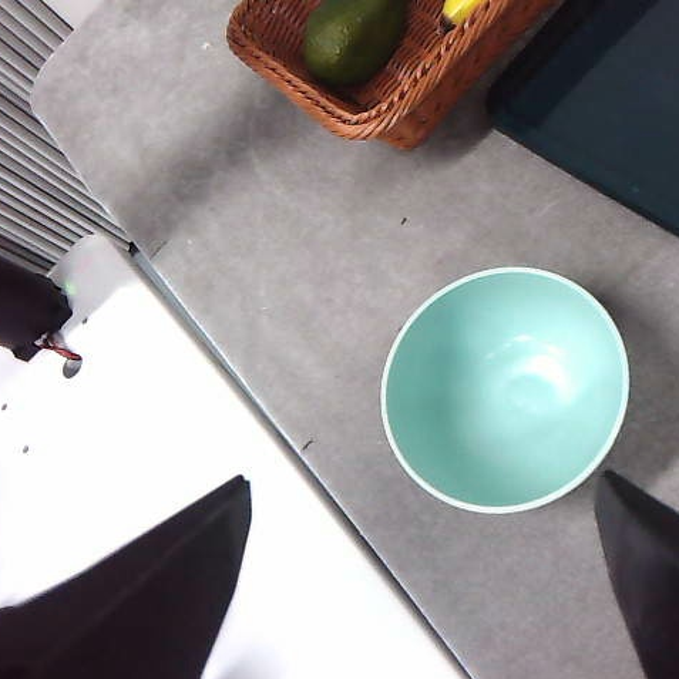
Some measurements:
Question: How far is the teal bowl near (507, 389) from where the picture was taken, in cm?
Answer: 35.7 centimeters.

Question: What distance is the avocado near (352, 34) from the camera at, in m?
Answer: 0.447 meters.

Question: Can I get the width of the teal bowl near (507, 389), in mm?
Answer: 117 millimeters.

